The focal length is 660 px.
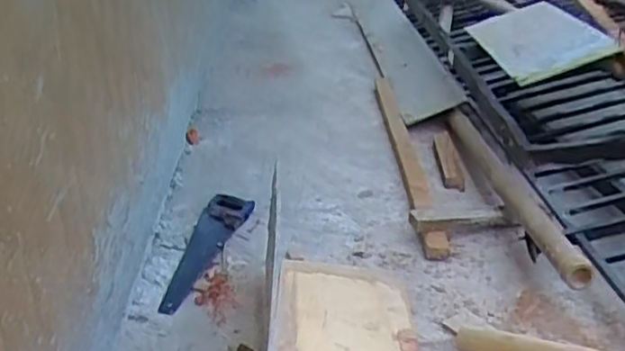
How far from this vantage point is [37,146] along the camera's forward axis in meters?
0.848

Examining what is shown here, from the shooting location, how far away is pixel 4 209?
0.763 metres

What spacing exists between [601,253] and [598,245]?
0.140 feet

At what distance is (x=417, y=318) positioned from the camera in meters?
1.391

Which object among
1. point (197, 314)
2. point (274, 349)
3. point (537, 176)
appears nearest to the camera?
point (274, 349)

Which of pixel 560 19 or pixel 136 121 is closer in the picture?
pixel 136 121

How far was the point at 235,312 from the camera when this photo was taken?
1371 mm

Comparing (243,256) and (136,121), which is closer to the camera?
(136,121)

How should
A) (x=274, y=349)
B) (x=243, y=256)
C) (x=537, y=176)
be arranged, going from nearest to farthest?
(x=274, y=349)
(x=243, y=256)
(x=537, y=176)

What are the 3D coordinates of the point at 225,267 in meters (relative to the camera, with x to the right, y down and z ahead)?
(-0.192, 0.204, 1.468)

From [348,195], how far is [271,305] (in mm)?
442

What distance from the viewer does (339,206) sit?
5.475 ft

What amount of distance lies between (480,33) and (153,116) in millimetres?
850

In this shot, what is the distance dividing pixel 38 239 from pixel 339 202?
92.6 centimetres

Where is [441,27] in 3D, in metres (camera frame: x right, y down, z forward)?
(0.345, -0.395, 1.773)

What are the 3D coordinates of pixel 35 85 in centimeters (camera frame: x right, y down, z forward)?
(-34.3, -11.2, 82.3)

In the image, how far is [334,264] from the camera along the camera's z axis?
148.2cm

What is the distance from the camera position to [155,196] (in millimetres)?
1496

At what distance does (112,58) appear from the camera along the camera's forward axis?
1114mm

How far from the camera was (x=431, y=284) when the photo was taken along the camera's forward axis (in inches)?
58.92

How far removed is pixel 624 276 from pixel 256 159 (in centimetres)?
91.4

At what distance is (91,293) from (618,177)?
1.347m

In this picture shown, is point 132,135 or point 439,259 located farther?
point 439,259
